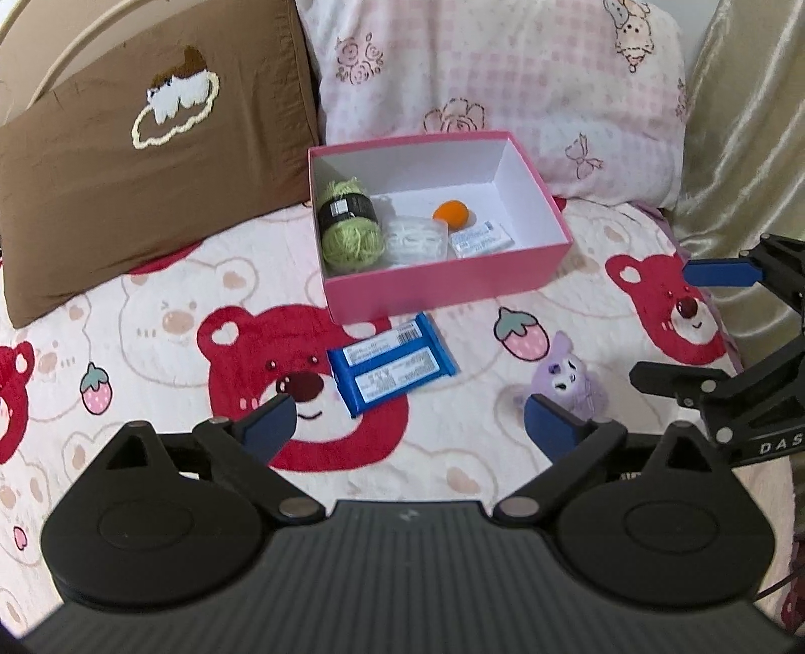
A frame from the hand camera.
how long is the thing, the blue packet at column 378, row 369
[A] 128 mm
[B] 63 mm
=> A
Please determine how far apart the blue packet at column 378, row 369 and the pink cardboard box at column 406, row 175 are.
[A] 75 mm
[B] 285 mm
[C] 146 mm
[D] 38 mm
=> B
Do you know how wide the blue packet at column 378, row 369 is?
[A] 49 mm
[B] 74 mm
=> B
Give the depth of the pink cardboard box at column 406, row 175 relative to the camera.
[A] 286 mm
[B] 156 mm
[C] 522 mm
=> C
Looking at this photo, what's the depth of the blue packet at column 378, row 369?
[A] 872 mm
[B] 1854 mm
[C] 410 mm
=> C
